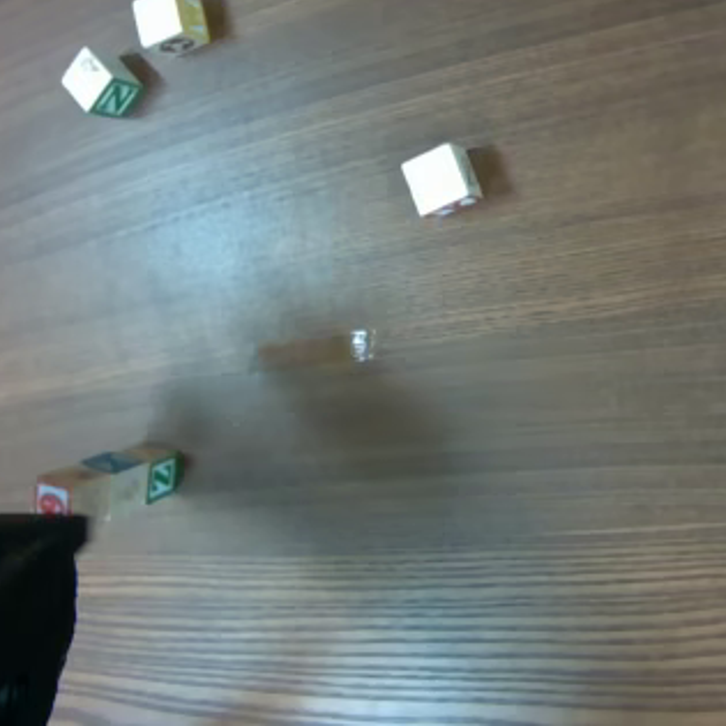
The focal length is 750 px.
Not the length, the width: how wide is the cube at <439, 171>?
Somewhere near 1.4 in.
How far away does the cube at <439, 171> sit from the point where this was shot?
15.9 in or so.
